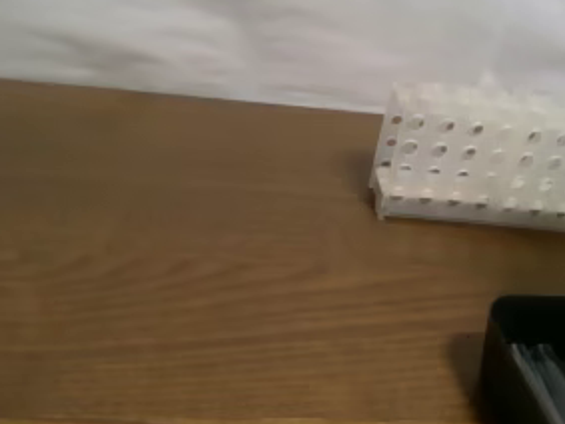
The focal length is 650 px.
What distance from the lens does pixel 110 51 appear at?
611 mm

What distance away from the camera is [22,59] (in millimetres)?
609

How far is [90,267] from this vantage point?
0.400 metres

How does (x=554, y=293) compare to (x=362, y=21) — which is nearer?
(x=554, y=293)

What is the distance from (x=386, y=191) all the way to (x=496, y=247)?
0.091 metres

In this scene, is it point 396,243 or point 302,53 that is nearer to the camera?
point 396,243

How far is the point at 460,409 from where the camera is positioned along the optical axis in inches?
13.48

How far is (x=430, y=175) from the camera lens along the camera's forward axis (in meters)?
0.489

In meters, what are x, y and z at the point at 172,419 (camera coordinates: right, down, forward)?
(-0.052, 0.098, 0.313)

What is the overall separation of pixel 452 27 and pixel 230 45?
0.708 feet

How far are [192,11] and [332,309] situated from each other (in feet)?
1.099

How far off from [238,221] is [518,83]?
0.364m

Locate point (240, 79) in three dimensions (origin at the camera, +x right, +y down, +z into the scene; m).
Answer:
(-0.041, -0.131, 0.635)

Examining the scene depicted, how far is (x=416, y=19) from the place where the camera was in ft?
2.013

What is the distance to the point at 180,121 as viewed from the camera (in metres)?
0.590

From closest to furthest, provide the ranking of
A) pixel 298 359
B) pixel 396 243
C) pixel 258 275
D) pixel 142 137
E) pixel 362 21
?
pixel 298 359 → pixel 258 275 → pixel 396 243 → pixel 142 137 → pixel 362 21

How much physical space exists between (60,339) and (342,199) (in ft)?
0.806

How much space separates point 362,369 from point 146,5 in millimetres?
398

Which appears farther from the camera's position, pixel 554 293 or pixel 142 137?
pixel 142 137

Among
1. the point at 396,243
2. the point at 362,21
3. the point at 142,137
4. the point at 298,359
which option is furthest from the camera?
the point at 362,21

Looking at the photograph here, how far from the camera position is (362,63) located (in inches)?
24.99

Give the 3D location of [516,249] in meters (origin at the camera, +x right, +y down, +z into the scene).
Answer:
(0.175, 0.027, 0.482)

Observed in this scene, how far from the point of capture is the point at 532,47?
638mm
